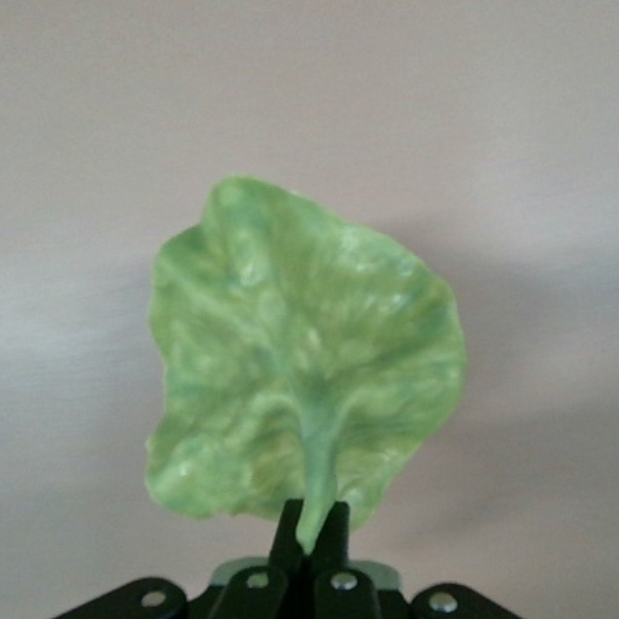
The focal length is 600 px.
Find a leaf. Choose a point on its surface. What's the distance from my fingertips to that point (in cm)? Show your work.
Where the fingertips would meet: at (315, 554), depth ≈ 16.4 cm
Leaf: at (308, 336), depth ≈ 15.0 cm
Ahead = object depth - fingertip depth = 15.0 - 16.4 = -1.4 cm
Right of the fingertips ≈ -0.1 cm
Down from the fingertips ≈ -6.0 cm
Distance = √(ahead² + right² + down²) = √((-1.4)² + (-0.1)² + (-6.0)²) = 6.2 cm
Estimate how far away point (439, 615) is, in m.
0.107
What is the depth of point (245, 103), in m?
0.247
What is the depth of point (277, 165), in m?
0.248
